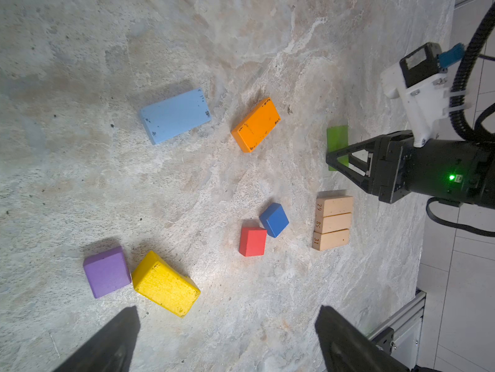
> Hit the green brick at (336, 132) from its left side, as seen in the image: would it move toward the picture's middle?
1. no
2. yes
1
> Someone named the side of the yellow brick at (159, 283) that the green brick at (336, 132) is on and got it wrong. Which side did they name, left or right?
1. left
2. right
1
> Turned upside down, would this picture show the blue cube at (274, 220) on the gripper's left?
1. no
2. yes
2
> Suppose the image is a map with north at the bottom. Is the yellow brick at (159, 283) north of the green brick at (336, 132)?
1. no
2. yes
2
> Suppose someone nudged the yellow brick at (159, 283) farther from the gripper. In the camera's view, would it shift left or right?
1. left
2. right
1
